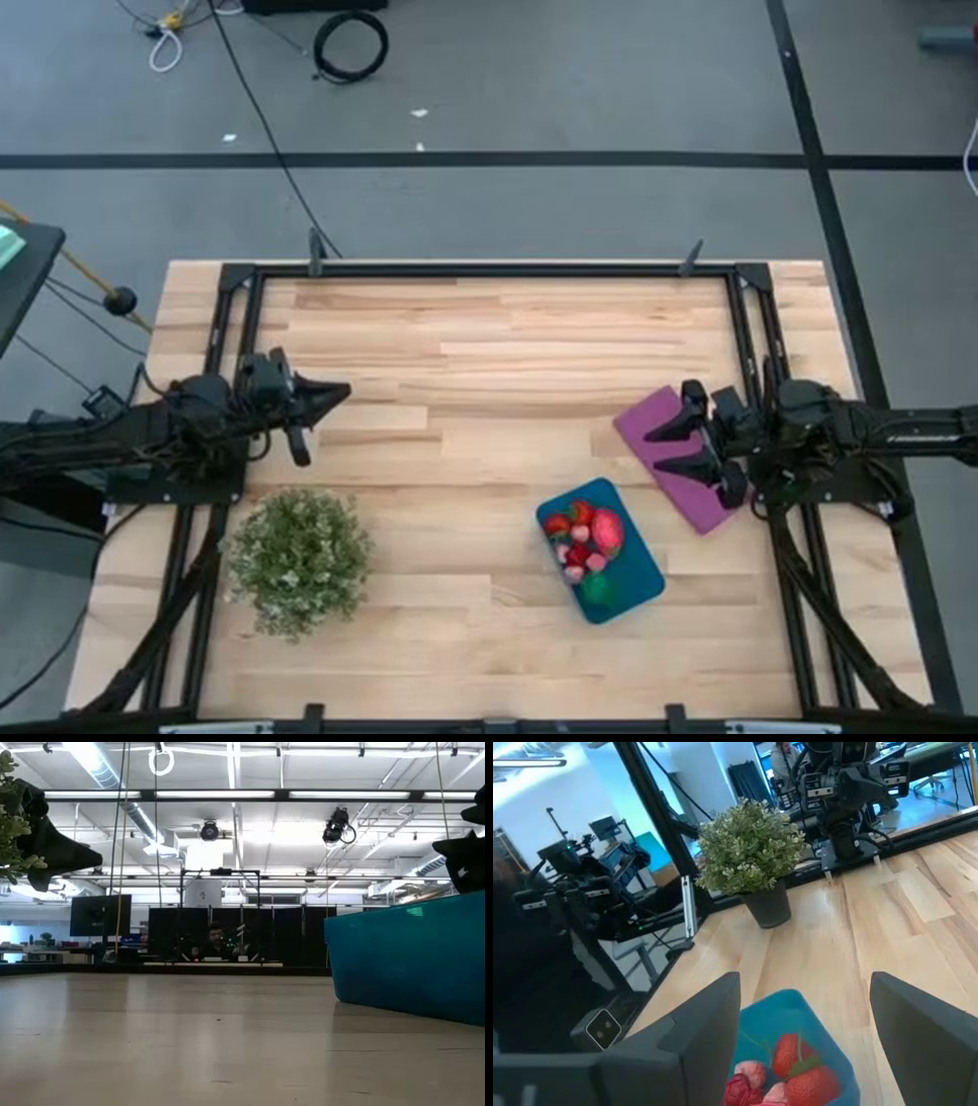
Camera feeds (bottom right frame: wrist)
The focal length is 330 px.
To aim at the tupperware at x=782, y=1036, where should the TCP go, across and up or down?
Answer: 0.8 centimetres to the left, 13.8 centimetres down.
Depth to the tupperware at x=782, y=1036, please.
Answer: 29.1 centimetres.
